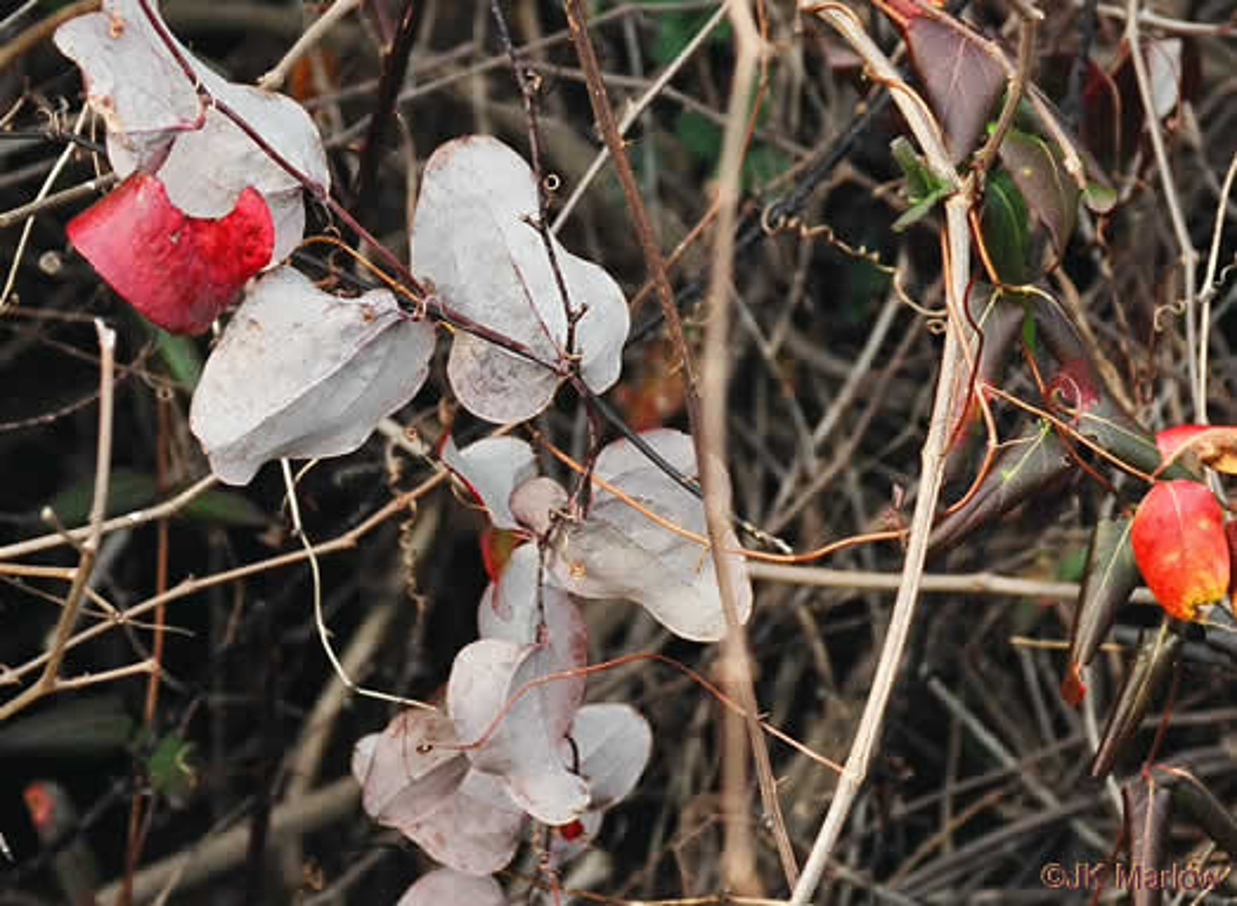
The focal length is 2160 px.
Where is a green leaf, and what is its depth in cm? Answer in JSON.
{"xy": [1101, 597], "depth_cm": 52.6}
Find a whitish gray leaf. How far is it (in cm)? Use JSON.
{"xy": [306, 374], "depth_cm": 47.4}
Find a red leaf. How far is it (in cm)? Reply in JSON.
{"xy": [173, 251], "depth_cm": 47.7}
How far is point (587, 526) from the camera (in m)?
0.512
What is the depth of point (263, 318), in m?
0.477
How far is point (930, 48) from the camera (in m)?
0.518
